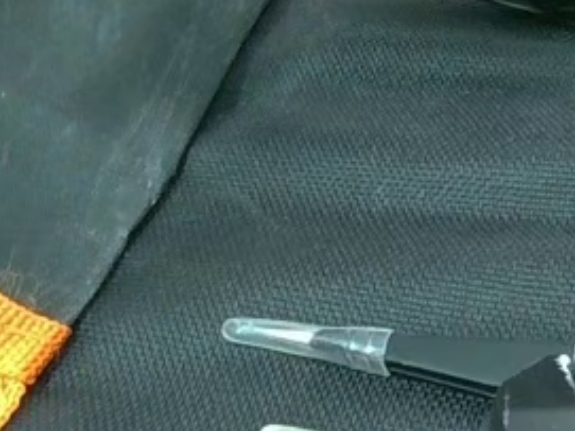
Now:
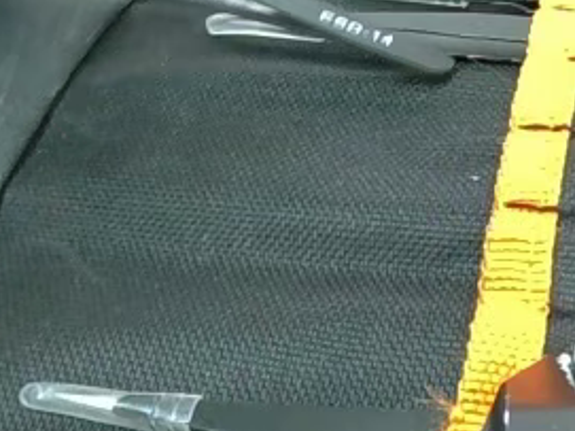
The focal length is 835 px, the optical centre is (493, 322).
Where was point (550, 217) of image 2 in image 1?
out of view
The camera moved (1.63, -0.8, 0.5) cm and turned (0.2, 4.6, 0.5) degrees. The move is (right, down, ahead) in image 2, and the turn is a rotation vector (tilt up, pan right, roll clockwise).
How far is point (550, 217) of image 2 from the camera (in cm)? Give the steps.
Same point in image 1: out of view, so can't triangulate
Depth: about 12.6 cm
